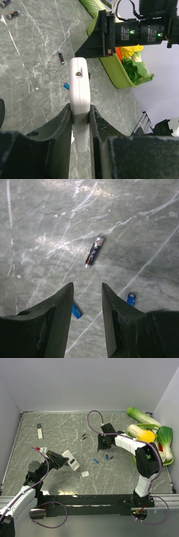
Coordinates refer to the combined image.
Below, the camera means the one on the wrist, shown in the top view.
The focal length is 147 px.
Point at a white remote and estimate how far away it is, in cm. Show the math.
Location: (79, 80)
Opposite edges: (70, 105), (90, 104)
Apparent size = sqrt((90 - 70)^2 + (105 - 104)^2) = 20 px
Real size ≈ 1.6 cm
Distance = focal length * real size / apparent size = 147 * 1.6 / 20 = 11.8 cm
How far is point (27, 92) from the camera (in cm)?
28.3
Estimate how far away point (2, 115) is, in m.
0.21
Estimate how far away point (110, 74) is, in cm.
60.5
